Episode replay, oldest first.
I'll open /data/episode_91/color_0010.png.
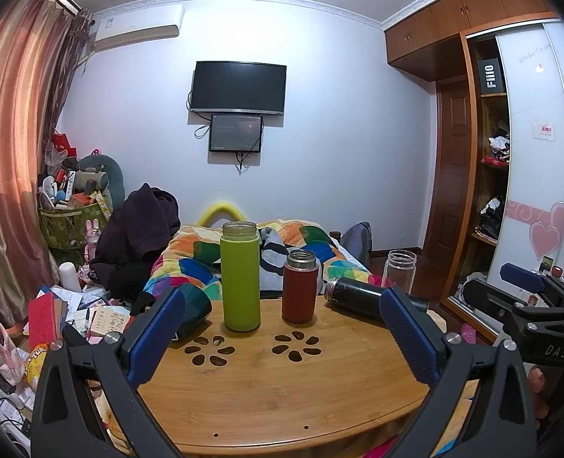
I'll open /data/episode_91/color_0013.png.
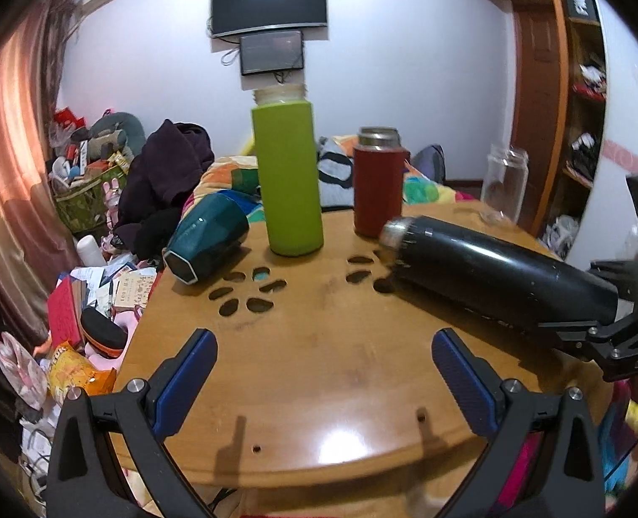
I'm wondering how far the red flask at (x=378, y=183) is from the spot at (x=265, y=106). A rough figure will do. 14 centimeters
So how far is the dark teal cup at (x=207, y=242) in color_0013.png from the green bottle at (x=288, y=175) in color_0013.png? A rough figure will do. 10 centimeters
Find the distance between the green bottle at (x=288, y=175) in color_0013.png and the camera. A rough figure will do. 24 centimeters
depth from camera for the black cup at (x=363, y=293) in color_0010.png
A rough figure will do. 41 centimeters
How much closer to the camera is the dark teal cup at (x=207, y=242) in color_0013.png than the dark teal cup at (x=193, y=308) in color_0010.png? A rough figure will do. 10 centimeters
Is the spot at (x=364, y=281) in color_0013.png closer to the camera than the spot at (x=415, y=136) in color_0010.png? yes
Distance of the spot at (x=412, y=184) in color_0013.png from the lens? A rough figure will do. 67 centimeters
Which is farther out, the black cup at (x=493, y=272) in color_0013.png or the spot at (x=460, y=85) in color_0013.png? the spot at (x=460, y=85) in color_0013.png
